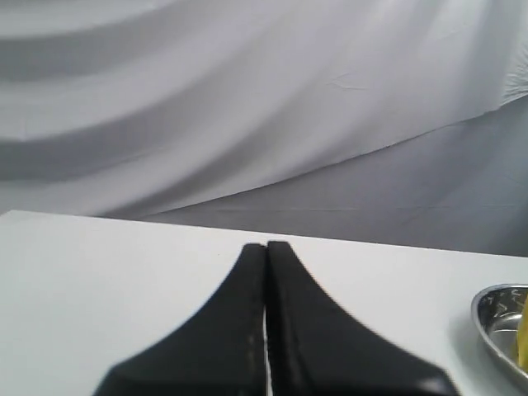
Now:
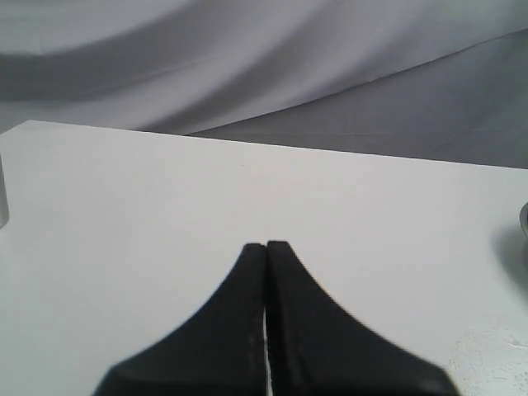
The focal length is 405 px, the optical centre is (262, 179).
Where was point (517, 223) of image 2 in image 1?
[469, 312]
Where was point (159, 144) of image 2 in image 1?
[137, 234]
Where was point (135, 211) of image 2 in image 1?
[112, 309]
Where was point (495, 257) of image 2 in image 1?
[449, 348]
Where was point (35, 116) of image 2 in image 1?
[13, 197]
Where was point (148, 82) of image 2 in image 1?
[128, 164]
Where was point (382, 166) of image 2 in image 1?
[347, 252]
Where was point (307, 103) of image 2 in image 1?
[279, 182]
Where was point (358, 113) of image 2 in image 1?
[327, 191]
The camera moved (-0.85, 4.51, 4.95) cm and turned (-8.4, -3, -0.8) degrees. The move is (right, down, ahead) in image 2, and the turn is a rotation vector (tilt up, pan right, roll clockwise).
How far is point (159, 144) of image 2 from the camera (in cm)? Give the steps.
Match in image 1: (137, 234)
Lens distortion: small
Without the rotation = (137, 234) rotated by (8.4, 3, 0.8) degrees = (161, 172)
Parallax in y = 172 − 144 = 28 px
Pixels from centre = 172 − 179 = -7 px
Depth = (focal length × move down − pixels from centre × move ahead) ÷ parallax = (405 × 4.51 − (-7) × 4.95) ÷ 28 = (1826.55 − (-34.65)) ÷ 28 = 1861.2 ÷ 28 = 66.5 cm
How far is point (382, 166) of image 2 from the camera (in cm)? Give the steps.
Match in image 1: (347, 252)
Lens distortion: small
Without the rotation = (347, 252) rotated by (8.4, 3, 0.8) degrees = (367, 194)
Parallax in y = 194 − 166 = 28 px
Pixels from centre = 194 − 179 = 15 px
Depth = (focal length × move down − pixels from centre × move ahead) ÷ parallax = (405 × 4.51 − 15 × 4.95) ÷ 28 = (1826.55 − 74.25) ÷ 28 = 1752.3 ÷ 28 = 62.6 cm
